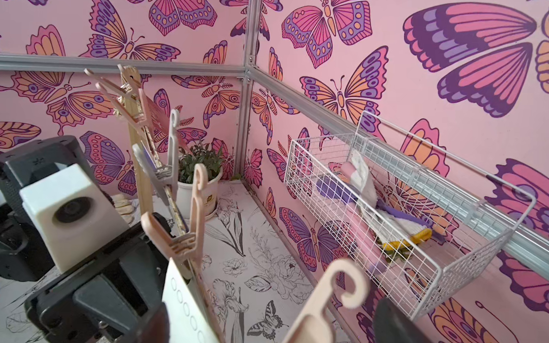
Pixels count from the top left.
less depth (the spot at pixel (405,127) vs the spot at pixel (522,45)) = spot at pixel (522,45)
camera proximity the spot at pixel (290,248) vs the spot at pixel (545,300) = spot at pixel (545,300)
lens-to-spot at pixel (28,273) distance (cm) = 23
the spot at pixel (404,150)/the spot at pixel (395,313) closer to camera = spot at pixel (395,313)
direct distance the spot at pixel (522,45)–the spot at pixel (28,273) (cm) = 58
